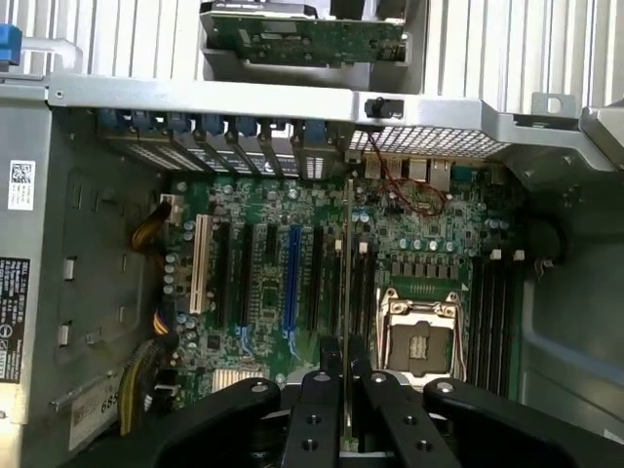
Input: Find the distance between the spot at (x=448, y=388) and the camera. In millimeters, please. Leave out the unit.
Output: 103
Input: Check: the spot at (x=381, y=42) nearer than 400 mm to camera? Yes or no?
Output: yes
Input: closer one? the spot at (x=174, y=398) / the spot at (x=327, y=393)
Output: spot at (x=327, y=393)
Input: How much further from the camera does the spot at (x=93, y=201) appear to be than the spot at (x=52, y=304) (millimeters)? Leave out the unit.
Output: 33
